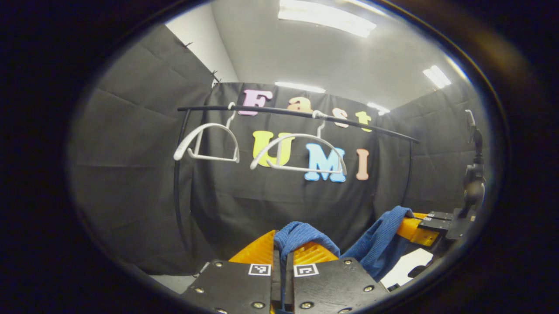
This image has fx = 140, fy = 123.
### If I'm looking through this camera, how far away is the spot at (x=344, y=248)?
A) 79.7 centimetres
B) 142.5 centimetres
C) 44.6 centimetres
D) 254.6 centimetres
A)

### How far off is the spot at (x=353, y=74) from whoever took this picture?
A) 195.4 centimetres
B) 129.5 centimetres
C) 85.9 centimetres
A)

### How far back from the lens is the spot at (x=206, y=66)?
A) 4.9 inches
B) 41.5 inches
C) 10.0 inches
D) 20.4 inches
B)

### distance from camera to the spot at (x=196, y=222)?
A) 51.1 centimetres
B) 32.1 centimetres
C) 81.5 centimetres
C)

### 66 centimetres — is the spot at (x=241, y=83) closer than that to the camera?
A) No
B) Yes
A)

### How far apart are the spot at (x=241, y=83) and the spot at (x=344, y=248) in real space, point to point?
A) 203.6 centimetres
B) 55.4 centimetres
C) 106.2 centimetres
A)

